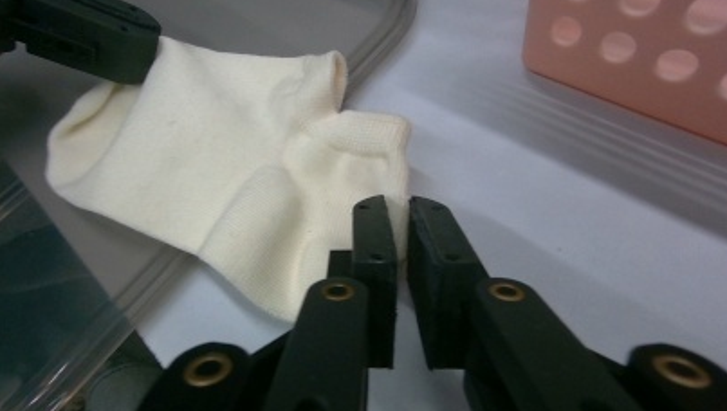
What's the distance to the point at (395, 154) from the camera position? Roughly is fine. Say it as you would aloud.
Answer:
Ten centimetres
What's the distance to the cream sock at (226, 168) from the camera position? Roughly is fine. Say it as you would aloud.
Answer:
Eleven centimetres
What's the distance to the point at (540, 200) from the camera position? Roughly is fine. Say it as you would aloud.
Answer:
Twelve centimetres
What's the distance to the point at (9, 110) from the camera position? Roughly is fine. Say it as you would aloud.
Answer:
Nineteen centimetres
